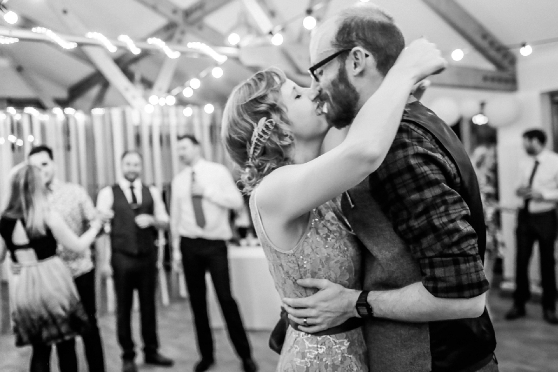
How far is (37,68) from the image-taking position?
8.73 meters

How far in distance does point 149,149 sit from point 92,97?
415 cm

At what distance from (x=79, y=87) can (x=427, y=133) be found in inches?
373

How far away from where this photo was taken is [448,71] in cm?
566

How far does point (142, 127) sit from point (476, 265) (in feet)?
18.0

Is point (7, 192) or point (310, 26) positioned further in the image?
point (310, 26)

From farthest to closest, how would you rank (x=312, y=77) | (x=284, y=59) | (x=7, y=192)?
(x=284, y=59) → (x=7, y=192) → (x=312, y=77)

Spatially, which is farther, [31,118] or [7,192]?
[31,118]

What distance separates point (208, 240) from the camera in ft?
11.7

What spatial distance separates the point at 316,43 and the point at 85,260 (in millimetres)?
2778

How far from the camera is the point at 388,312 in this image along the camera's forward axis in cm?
97

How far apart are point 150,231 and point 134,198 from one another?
0.28m

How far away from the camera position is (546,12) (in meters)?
4.96

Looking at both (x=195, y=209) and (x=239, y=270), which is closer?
(x=195, y=209)

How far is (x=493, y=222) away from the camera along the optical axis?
5.24 meters

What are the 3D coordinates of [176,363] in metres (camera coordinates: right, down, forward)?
(-0.76, 1.33, 3.69)

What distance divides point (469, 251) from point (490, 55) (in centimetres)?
571

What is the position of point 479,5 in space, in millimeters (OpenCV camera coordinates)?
(2182, -1959, 5375)

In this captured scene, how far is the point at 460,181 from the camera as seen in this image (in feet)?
3.05

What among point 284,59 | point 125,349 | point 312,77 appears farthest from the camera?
point 284,59

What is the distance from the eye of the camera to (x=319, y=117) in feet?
4.01

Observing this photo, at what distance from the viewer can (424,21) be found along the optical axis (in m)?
5.73

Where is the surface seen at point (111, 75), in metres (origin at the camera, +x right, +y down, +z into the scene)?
(-2.03, -1.34, 5.98)
